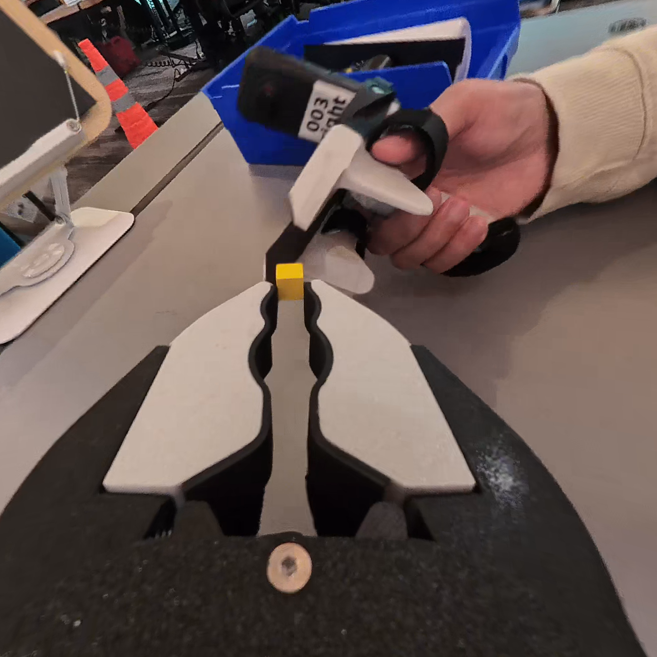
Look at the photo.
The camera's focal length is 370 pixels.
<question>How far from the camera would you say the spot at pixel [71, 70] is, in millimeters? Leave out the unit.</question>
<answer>360</answer>
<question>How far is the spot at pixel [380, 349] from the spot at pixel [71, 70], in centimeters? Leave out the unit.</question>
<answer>48.8</answer>
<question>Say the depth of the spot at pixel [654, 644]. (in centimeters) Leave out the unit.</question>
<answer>16.4</answer>
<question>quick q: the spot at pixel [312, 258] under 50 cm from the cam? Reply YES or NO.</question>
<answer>YES.</answer>
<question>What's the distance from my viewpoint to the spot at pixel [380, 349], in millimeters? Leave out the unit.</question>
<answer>96</answer>
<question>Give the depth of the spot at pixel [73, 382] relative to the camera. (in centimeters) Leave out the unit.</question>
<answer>31.6</answer>
